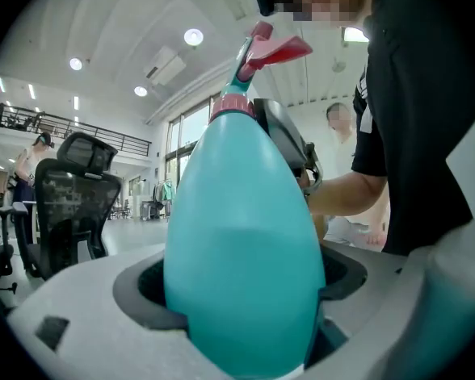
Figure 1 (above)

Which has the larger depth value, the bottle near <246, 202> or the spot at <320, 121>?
the spot at <320, 121>

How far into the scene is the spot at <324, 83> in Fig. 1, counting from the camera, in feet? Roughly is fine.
4 ft

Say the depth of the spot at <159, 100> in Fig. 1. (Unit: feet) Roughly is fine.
13 ft

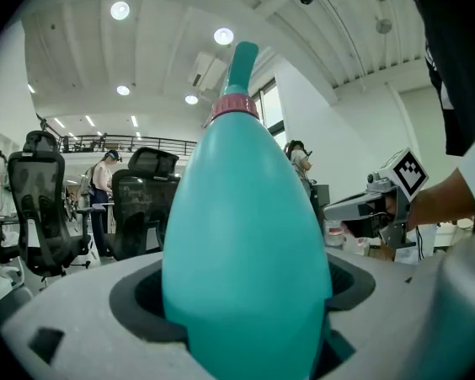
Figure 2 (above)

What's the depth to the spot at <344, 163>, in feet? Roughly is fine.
6 ft

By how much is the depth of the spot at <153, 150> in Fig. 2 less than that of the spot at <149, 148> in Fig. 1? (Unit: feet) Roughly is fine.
13 ft

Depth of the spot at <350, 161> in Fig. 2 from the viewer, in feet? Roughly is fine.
5 ft

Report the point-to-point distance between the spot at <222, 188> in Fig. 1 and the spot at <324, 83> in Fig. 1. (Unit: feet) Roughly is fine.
9 ft

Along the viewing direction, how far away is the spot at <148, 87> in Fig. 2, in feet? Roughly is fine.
12 ft

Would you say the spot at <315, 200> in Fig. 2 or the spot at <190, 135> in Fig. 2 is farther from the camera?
the spot at <190, 135> in Fig. 2

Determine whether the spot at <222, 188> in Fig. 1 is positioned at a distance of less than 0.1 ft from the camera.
no

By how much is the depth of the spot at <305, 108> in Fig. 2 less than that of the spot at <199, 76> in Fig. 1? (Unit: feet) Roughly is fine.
3 ft

